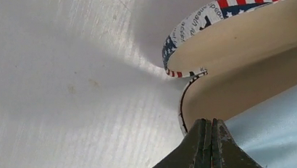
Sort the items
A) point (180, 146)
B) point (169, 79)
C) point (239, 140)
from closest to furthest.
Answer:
point (180, 146) → point (239, 140) → point (169, 79)

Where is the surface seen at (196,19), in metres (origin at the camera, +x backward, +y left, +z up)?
(-0.120, -0.019, 0.025)

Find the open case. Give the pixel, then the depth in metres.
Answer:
(280, 67), 0.171 metres

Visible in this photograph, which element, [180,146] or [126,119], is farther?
[126,119]

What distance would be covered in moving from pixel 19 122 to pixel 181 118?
0.252 ft

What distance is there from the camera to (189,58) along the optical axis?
0.162m

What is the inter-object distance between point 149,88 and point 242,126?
0.180 ft

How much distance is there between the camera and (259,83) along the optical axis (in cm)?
16.7

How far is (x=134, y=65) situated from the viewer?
0.552ft

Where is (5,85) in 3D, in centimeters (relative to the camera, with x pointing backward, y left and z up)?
(-15.6, 6.2, -0.1)

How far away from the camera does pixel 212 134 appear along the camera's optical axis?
0.378ft

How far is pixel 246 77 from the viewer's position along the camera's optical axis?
17.1 cm

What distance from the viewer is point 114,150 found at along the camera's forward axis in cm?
18.0

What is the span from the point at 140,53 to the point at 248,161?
94mm

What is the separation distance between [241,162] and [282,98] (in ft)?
0.262

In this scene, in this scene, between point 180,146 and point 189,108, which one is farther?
point 189,108

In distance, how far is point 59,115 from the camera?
0.166 metres

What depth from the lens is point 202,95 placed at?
0.554 feet
